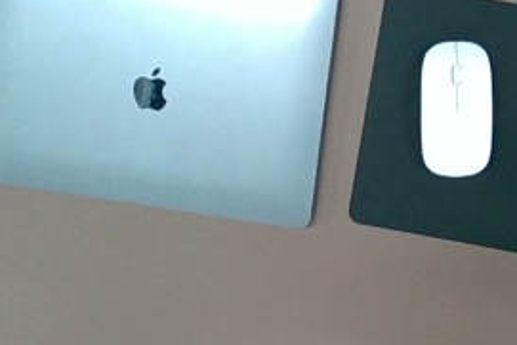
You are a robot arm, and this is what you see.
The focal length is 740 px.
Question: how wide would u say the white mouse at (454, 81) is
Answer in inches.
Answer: Approx. 2.2 inches

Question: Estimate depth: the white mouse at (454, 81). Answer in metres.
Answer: Approx. 0.601 metres

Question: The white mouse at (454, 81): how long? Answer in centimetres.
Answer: Approx. 11.0 centimetres

